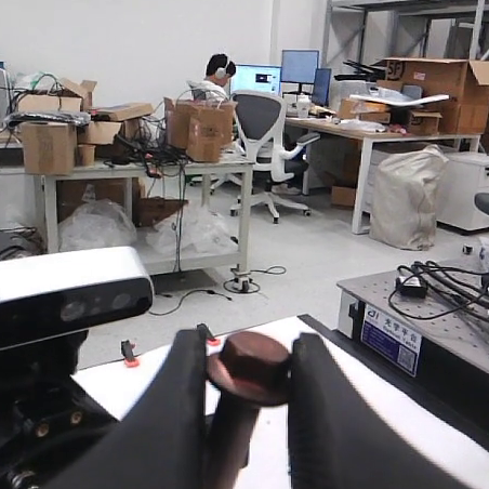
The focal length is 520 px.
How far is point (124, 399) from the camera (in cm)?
68.5
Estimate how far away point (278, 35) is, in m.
5.09
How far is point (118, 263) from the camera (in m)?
0.19
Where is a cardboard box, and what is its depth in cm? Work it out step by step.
Position in the image: (48, 141)
Edges: (48, 122), (48, 173)
Apparent size = 173 - 122 = 51 px
Actual size: about 22.2 cm
Distance = focal length * actual size / apparent size = 520 * 22.2 / 51 = 226.4 cm
